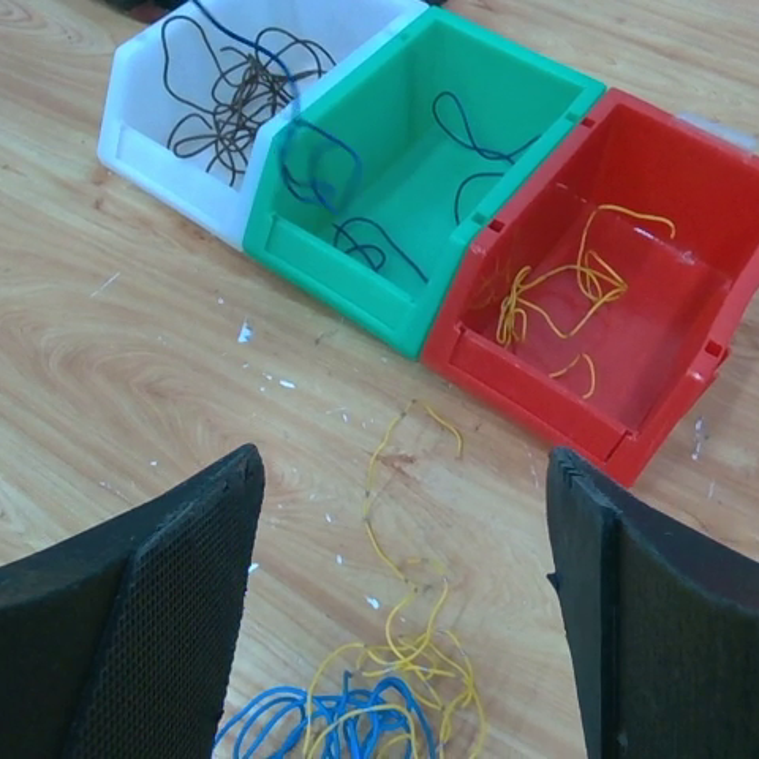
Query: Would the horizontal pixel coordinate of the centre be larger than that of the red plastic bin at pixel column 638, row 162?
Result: No
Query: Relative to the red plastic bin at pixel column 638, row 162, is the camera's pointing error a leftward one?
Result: Yes
